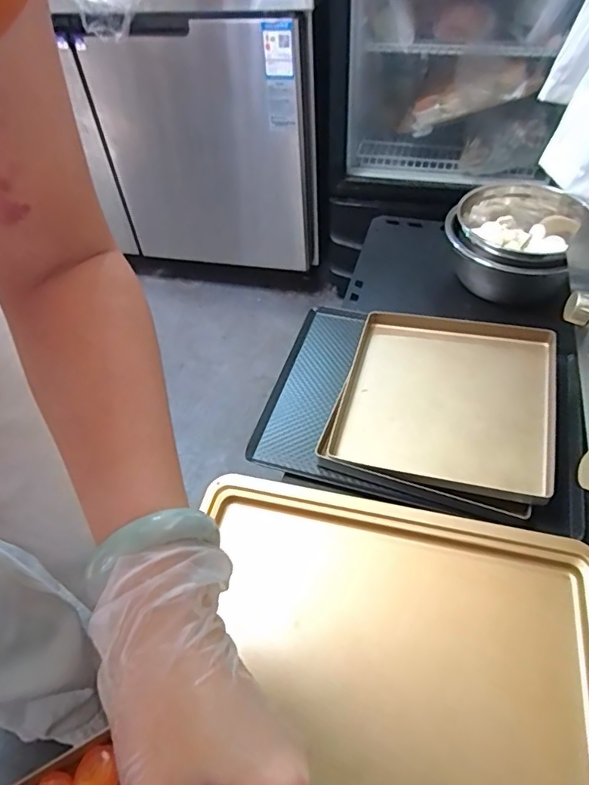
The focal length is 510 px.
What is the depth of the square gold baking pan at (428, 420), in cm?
72.9
